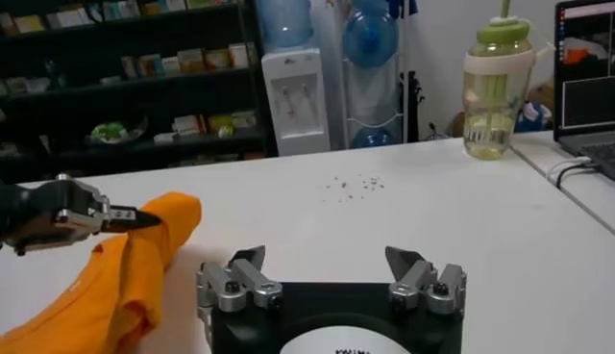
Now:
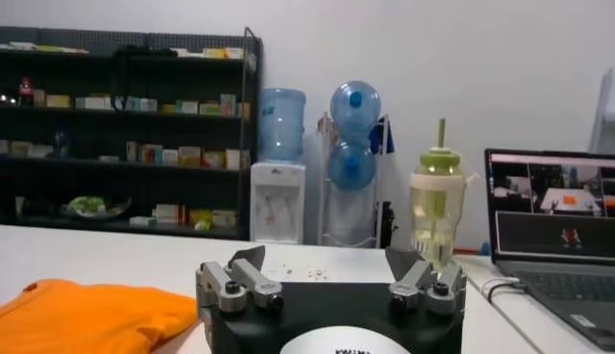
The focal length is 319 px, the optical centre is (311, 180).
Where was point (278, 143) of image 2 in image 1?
[284, 28]
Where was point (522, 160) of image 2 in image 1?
[605, 9]
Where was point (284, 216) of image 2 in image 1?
[306, 108]
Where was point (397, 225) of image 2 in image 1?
[423, 95]
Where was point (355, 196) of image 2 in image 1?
[376, 72]
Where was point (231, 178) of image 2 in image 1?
[242, 77]
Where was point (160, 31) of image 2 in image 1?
out of view
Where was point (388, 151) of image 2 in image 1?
[411, 13]
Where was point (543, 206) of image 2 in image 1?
out of view
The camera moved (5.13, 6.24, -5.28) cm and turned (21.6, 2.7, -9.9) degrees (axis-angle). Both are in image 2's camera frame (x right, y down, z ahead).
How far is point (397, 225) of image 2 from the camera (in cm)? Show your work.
Match in image 1: (423, 95)
Lens distortion: small
With the camera's turn undone = (423, 95) rotated by (-21.6, -2.7, 9.9) degrees = (407, 236)
Parallax in y = 236 − 225 = 11 px
Pixels from centre = 236 − 180 = 56 px
Depth = (focal length × move down − pixels from centre × move ahead) ÷ parallax = (319 × 6.24 − 56 × (-5.28)) ÷ 11 = (1990.56 − (-295.68)) ÷ 11 = 2286.24 ÷ 11 = 207.8 cm
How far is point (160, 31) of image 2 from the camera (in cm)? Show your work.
Match in image 1: out of view, so can't triangulate
Depth by eye ≈ 205.8 cm
